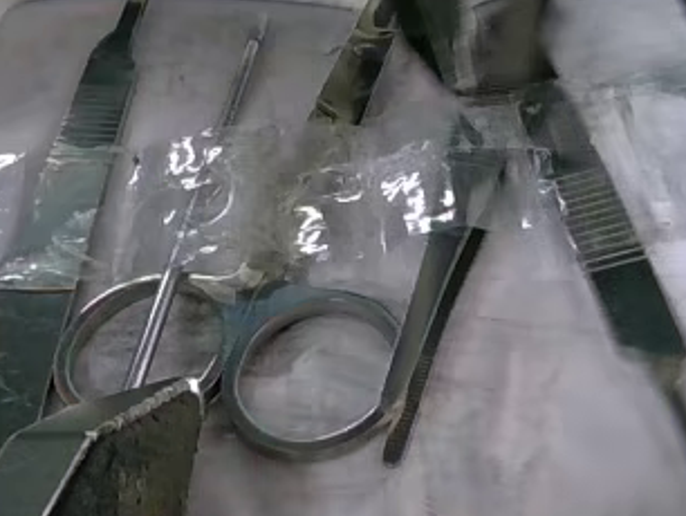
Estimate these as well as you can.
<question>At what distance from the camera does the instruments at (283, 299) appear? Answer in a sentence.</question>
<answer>The distance from the camera to the instruments at (283, 299) is 12.0 cm.</answer>
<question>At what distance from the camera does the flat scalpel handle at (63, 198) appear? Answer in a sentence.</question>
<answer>The distance from the camera to the flat scalpel handle at (63, 198) is 13.9 cm.</answer>
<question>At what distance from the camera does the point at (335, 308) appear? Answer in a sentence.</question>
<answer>The distance from the camera to the point at (335, 308) is 11.8 cm.</answer>
